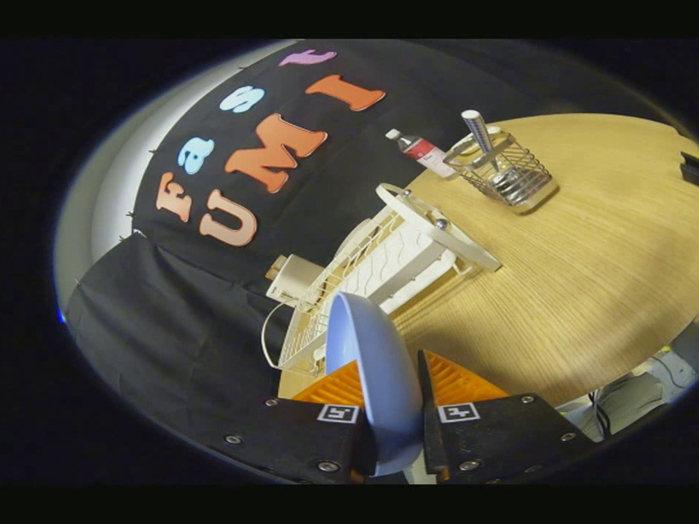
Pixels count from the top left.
Query: Which has the larger depth value, the plate located at (x=376, y=364) or the surface at (x=196, y=213)? Answer in a sentence.
Result: The surface at (x=196, y=213) sits farther back.
Query: distance from camera to the table located at (x=590, y=276) (inches)? Tell me briefly.
Result: 4.3 in.
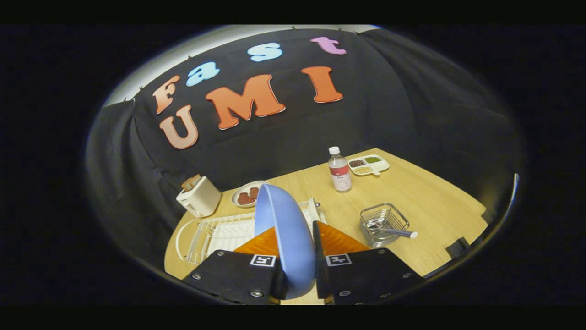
Query: Which has the larger depth value, the white dish rack located at (x=219, y=233) or the round blue plate located at (x=286, y=238)? Answer in a sentence.
Result: The white dish rack sits farther back.
Query: distance from camera to the surface at (x=228, y=72) (inches)? Tell me briefly.
Result: 19.6 in.
